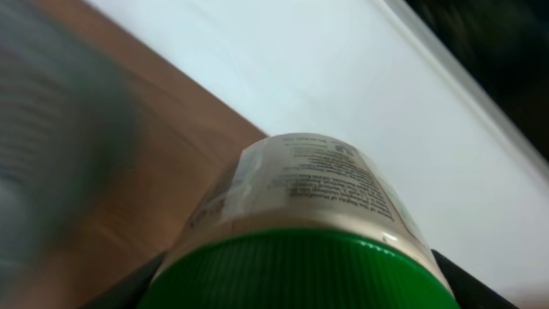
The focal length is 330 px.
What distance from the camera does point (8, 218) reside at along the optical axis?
0.382m

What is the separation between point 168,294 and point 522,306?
1.270 m

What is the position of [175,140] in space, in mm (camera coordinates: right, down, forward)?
(-176, -25, 598)

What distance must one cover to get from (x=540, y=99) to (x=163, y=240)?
67.2cm

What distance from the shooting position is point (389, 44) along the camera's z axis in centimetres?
51.0

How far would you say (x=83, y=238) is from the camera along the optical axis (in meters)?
0.448

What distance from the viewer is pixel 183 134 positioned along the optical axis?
2.013ft

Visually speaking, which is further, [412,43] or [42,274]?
[412,43]

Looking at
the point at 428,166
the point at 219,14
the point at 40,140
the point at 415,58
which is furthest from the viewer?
the point at 428,166

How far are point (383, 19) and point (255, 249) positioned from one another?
1.658 ft

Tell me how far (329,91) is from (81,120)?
1.357 ft

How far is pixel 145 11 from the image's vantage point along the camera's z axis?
59.3 cm

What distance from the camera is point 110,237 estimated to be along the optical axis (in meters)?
0.468

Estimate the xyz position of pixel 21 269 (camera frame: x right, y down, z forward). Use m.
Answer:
(-0.296, 0.135, 0.398)

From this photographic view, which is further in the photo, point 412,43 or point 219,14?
point 219,14

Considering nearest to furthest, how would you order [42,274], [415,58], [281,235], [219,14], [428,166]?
1. [281,235]
2. [42,274]
3. [415,58]
4. [219,14]
5. [428,166]

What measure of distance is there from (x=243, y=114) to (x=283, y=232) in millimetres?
657

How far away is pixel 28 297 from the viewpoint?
1.284 feet

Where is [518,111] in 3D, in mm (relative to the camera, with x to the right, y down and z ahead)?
(444, -79, 565)

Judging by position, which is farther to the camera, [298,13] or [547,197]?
[547,197]

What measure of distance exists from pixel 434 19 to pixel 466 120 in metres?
0.190

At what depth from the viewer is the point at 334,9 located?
49.6 centimetres

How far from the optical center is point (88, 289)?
42.7cm
